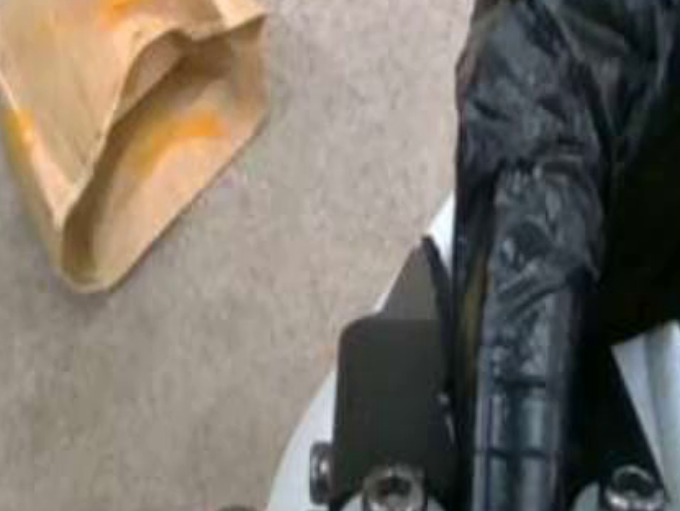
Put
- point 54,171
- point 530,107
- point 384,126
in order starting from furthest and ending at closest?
point 384,126 > point 54,171 > point 530,107

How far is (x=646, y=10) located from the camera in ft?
0.383

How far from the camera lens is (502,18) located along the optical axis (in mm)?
114

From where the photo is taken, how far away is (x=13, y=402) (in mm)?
421

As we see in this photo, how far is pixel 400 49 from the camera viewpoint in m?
0.561

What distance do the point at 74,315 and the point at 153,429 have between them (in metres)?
0.066

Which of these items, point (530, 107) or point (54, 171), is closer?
point (530, 107)

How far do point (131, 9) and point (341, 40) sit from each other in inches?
5.84

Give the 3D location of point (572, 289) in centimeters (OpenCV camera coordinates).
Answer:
(2.9, 0.3, 9.9)

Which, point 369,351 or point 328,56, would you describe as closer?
point 369,351

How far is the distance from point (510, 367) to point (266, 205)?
1.325ft

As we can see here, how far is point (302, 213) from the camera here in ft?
1.625

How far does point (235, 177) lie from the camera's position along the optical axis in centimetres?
49.5

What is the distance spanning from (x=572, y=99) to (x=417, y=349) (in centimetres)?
3.4

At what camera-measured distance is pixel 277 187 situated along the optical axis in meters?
0.499

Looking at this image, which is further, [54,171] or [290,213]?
[290,213]

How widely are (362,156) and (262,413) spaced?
0.489ft

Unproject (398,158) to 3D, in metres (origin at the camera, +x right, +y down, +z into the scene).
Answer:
(0.039, -0.047, 0.525)

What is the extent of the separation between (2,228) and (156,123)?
9.6cm

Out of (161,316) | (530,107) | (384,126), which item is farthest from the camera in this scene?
(384,126)

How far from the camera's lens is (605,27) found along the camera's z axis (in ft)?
0.377

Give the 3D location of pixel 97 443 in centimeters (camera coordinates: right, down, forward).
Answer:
(-12.4, 7.3, 41.9)

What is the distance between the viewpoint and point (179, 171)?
1.576 feet
